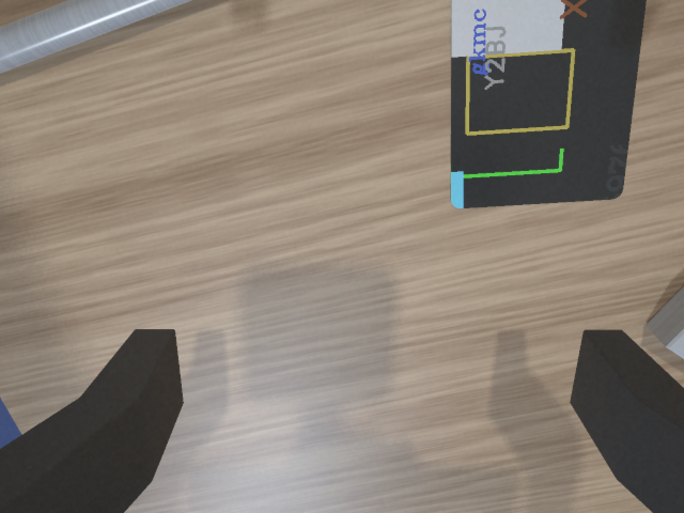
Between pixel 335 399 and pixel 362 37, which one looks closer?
pixel 362 37

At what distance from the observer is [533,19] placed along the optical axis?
0.534 ft

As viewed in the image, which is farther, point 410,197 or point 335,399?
point 335,399

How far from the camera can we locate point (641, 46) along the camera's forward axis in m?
0.166

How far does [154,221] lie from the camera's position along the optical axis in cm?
19.0

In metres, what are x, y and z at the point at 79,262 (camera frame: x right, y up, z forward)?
(-0.088, -0.002, 0.196)

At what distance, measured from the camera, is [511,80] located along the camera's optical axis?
0.169m

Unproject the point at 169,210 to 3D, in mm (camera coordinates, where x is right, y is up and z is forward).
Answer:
(-56, 15, 188)

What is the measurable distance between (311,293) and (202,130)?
6.4 centimetres

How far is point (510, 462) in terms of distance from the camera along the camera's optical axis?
8.91 inches

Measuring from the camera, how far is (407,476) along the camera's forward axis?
230mm

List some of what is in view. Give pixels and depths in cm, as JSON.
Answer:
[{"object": "pen", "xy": [46, 34], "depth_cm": 15.8}, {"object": "card", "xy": [542, 99], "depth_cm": 17.1}]

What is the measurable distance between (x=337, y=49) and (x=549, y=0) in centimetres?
6.1

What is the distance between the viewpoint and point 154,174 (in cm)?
18.3

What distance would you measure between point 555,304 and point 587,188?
4.2 centimetres

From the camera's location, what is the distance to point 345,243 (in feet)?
0.628

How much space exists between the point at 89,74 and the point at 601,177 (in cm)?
15.8
